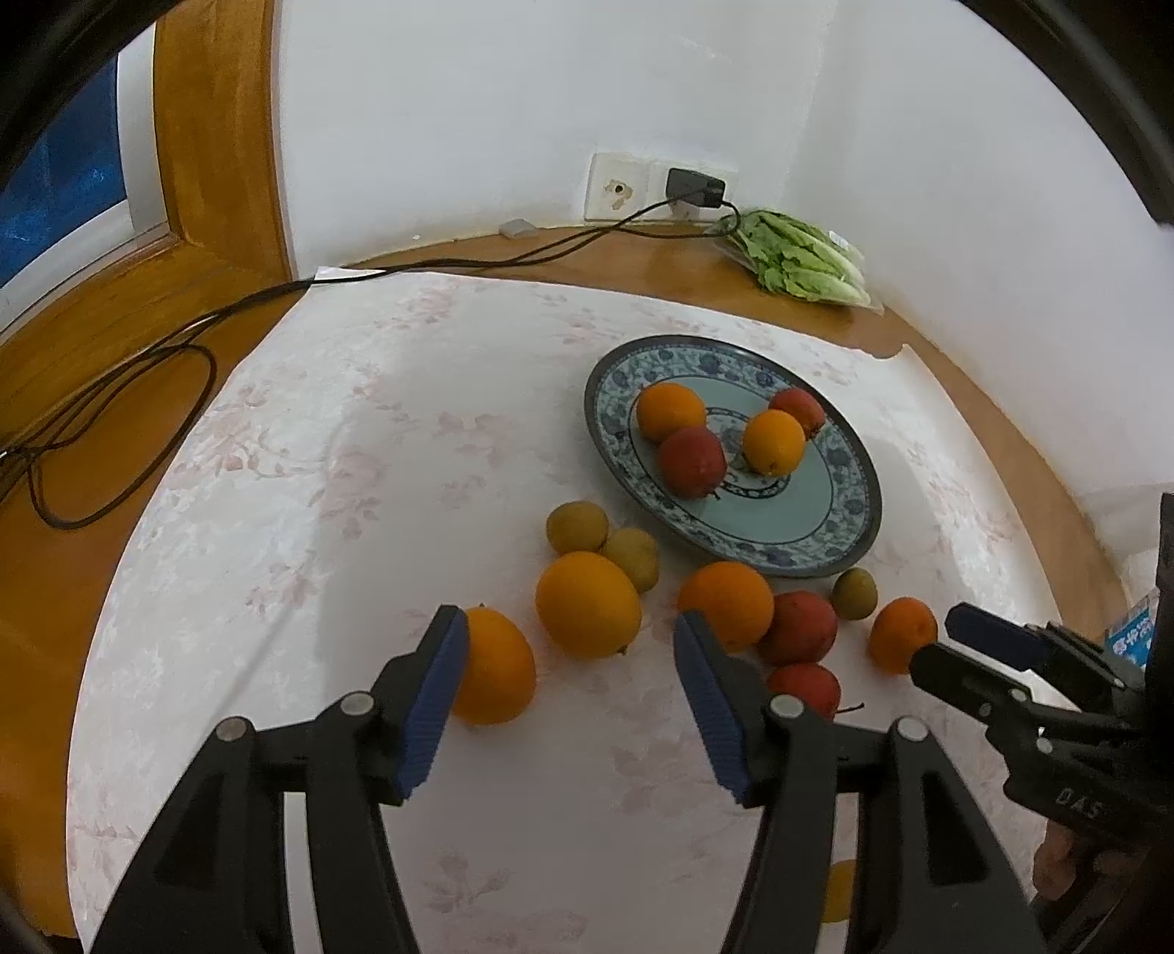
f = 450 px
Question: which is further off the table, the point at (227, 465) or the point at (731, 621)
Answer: The point at (731, 621) is higher.

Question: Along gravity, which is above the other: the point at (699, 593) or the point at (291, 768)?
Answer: It's the point at (291, 768).

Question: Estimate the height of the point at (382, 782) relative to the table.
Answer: Its height is 3.0 in.

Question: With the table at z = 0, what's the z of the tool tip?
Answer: The tips are 1.3 in up.

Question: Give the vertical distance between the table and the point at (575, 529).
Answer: It's 0.8 in up.

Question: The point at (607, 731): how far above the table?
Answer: It's 0.0 in up.

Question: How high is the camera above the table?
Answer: The camera is at 6.1 in.

